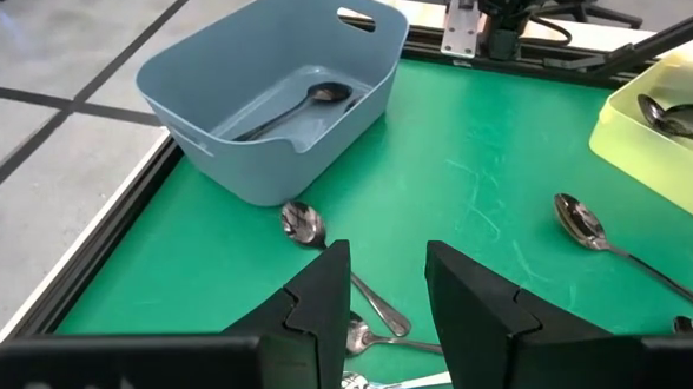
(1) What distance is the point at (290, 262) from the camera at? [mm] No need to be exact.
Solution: 372 mm
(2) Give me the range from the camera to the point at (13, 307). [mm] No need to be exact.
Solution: 1191 mm
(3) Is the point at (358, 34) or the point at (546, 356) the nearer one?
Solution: the point at (546, 356)
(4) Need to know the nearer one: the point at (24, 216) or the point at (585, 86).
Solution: the point at (585, 86)
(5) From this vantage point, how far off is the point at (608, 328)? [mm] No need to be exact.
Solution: 326 mm
